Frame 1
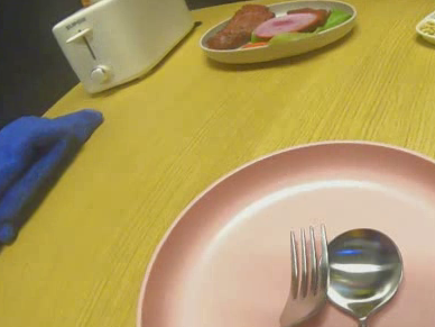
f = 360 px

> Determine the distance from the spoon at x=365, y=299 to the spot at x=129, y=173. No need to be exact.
Taking depth into account, the spoon at x=365, y=299 and the spot at x=129, y=173 are 242 millimetres apart.
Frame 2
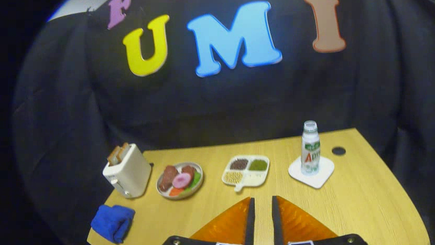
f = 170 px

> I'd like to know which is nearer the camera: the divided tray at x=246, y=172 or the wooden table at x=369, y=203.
Of the divided tray at x=246, y=172 and the wooden table at x=369, y=203, the lower depth value goes to the wooden table.
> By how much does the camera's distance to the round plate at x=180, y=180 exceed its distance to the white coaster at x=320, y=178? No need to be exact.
Depth-wise, the round plate at x=180, y=180 exceeds the white coaster at x=320, y=178 by 134 millimetres.
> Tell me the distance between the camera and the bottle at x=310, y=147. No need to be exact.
Seen from the camera, the bottle at x=310, y=147 lies at a depth of 401 millimetres.
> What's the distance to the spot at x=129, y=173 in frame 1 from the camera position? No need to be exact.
The z-distance from the camera to the spot at x=129, y=173 in frame 1 is 325 millimetres.
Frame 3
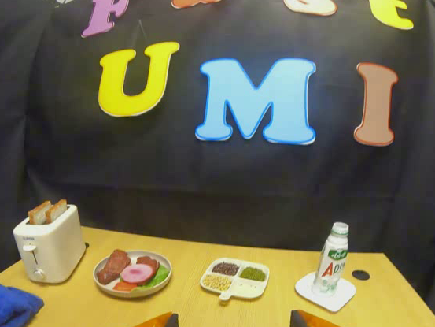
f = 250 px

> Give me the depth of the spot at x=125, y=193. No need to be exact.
The camera sees the spot at x=125, y=193 at a depth of 797 millimetres.
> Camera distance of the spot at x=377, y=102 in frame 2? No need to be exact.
The spot at x=377, y=102 in frame 2 sits 485 millimetres from the camera.
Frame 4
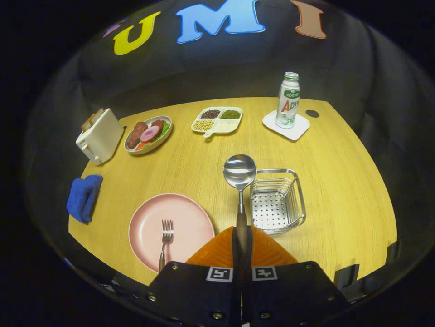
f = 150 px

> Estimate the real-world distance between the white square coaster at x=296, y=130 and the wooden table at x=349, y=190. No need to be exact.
From the white square coaster at x=296, y=130 to the wooden table at x=349, y=190 it is 252 millimetres.
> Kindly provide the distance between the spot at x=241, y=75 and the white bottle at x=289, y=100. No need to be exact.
The direct distance between the spot at x=241, y=75 and the white bottle at x=289, y=100 works out to 298 millimetres.
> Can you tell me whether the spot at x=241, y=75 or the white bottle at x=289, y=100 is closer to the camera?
Looking at the spot at x=241, y=75 and the white bottle at x=289, y=100, what sits nearer the lens is the white bottle at x=289, y=100.
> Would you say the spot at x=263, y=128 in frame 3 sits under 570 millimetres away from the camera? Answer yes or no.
No
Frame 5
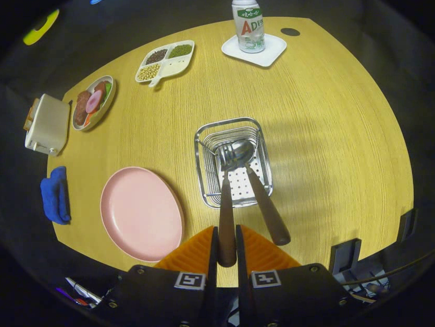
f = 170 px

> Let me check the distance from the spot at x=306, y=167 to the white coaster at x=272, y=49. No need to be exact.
A straight line from the spot at x=306, y=167 to the white coaster at x=272, y=49 would be 317 millimetres long.
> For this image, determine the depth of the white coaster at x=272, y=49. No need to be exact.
Seen from the camera, the white coaster at x=272, y=49 lies at a depth of 289 millimetres.
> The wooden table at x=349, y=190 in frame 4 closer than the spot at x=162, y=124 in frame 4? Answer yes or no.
Yes
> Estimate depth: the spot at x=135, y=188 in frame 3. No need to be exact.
Seen from the camera, the spot at x=135, y=188 in frame 3 lies at a depth of 789 millimetres.
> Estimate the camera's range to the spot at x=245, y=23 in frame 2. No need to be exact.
The spot at x=245, y=23 in frame 2 is at a depth of 522 millimetres.
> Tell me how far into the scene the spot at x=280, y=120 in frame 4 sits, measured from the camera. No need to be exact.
The spot at x=280, y=120 in frame 4 is at a depth of 394 millimetres.
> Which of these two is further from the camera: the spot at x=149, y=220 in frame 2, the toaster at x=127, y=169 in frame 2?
In terms of distance to the camera, between the spot at x=149, y=220 in frame 2 and the toaster at x=127, y=169 in frame 2 the larger belongs to the toaster at x=127, y=169 in frame 2.
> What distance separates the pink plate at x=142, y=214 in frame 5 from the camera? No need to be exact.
The image puts the pink plate at x=142, y=214 in frame 5 at a depth of 280 millimetres.
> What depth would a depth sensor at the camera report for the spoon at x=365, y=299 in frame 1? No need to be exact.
The z-distance from the camera to the spoon at x=365, y=299 in frame 1 is 147 millimetres.
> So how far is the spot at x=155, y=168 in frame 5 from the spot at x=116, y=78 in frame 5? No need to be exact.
The segment joining the spot at x=155, y=168 in frame 5 and the spot at x=116, y=78 in frame 5 has a length of 400 millimetres.
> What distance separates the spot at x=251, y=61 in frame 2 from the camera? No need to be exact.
The range from the camera to the spot at x=251, y=61 in frame 2 is 582 millimetres.
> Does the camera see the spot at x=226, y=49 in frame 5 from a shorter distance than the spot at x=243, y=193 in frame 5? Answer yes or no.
No
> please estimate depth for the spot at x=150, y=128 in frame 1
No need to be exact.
The camera is separated from the spot at x=150, y=128 in frame 1 by 372 millimetres.
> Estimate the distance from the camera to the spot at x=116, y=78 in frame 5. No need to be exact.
The spot at x=116, y=78 in frame 5 is at a depth of 401 millimetres.
